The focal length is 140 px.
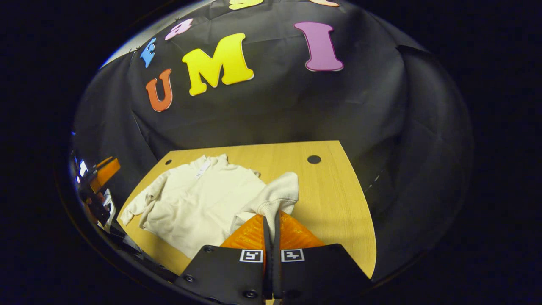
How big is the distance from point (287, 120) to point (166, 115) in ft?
2.529

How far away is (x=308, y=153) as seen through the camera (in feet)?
1.943

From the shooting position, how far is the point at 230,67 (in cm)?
46.2

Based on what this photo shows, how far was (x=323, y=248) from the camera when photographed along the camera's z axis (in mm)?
63

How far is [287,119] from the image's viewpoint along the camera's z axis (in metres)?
0.603

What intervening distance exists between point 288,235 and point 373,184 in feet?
2.983

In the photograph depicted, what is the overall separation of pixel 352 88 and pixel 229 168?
0.661 metres

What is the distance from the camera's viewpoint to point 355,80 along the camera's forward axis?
41.4cm

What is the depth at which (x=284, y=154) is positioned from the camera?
1.996 feet

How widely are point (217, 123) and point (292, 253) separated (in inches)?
28.55

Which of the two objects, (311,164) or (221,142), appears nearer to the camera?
(311,164)

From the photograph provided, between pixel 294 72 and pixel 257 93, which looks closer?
pixel 294 72

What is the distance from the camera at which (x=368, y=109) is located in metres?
0.481

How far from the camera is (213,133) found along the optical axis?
0.715m

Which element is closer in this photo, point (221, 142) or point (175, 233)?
point (175, 233)

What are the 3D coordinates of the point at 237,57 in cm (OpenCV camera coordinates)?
(-14.8, -48.3, 42.9)

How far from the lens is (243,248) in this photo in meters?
0.075

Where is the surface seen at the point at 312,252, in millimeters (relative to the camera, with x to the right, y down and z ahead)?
(26, 68, 62)

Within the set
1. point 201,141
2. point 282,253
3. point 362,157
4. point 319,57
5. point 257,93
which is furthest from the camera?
point 201,141

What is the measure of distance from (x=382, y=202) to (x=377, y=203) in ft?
0.182

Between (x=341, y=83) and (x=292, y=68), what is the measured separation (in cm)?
21.9

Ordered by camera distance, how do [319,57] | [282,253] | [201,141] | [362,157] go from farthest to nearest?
[201,141] > [362,157] > [319,57] > [282,253]

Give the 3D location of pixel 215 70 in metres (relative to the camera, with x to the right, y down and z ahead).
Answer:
(-0.261, -0.448, 0.476)
